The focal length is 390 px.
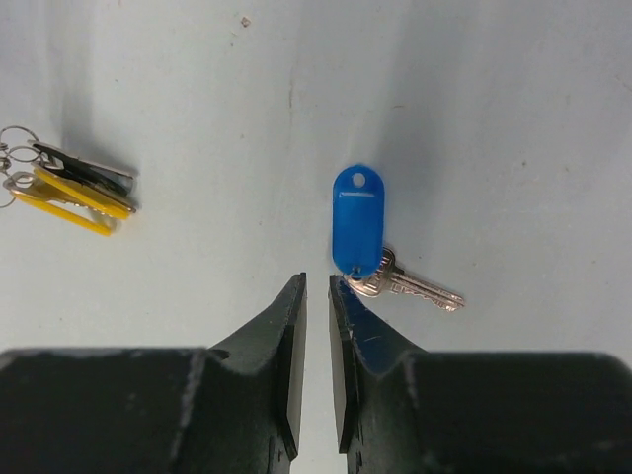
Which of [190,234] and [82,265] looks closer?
[190,234]

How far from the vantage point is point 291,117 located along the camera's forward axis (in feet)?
0.559

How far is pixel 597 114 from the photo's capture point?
0.136 m

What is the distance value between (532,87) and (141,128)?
0.582 ft

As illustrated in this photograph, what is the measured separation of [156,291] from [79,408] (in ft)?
0.669

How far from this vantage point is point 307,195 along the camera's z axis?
17.7 centimetres

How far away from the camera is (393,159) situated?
16.2 centimetres

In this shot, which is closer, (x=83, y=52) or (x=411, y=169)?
(x=411, y=169)

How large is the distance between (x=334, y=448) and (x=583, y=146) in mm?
188

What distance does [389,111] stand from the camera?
0.516ft

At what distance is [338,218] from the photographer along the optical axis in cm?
17.0

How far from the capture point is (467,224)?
15.9cm

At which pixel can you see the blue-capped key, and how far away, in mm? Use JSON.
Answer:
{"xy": [358, 219], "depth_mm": 167}

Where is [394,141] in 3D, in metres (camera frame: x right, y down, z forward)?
(0.031, -0.041, 0.160)

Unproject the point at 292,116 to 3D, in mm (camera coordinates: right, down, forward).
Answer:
(-12, -54, 170)

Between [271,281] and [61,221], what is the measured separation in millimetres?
138

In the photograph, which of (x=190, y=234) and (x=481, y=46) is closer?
(x=481, y=46)

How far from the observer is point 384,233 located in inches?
6.73
